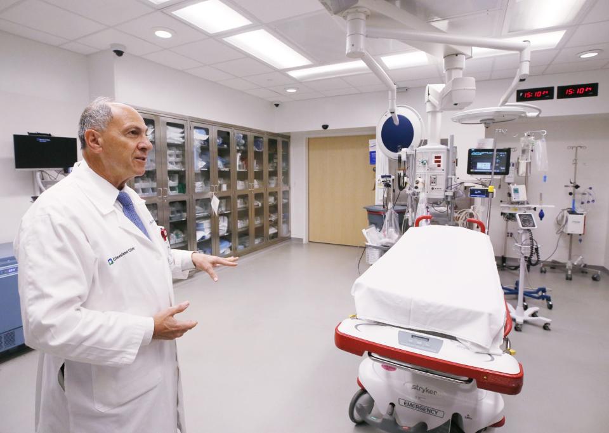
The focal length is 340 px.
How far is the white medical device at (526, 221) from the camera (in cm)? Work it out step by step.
Endpoints: (516, 220), (535, 220)
Physical size: about 18.8 cm
Size in the image = 535 - 516 = 19 px
Depth = focal length * physical size / size in the image = 340 * 18.8 / 19 = 336.4 cm
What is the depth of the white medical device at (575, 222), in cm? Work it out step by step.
Endpoints: (574, 213), (574, 234)
Physical size: about 28.3 cm
Size in the image = 234 - 213 = 21 px
Depth = focal length * physical size / size in the image = 340 * 28.3 / 21 = 458.2 cm
